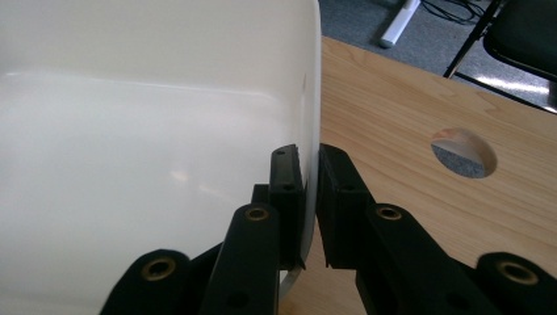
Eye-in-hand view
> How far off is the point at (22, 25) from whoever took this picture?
The point at (22, 25) appears at a camera distance of 8.7in.
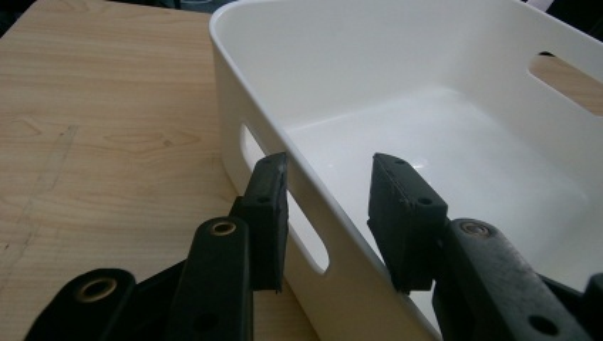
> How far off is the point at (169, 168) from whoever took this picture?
The point at (169, 168) appears at a camera distance of 8.0in.
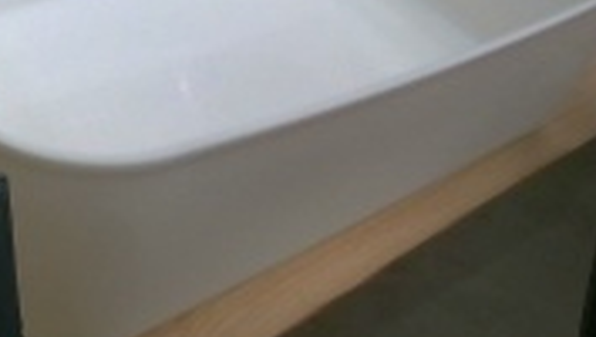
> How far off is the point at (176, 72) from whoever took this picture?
The point at (176, 72) appears at a camera distance of 12.0in.
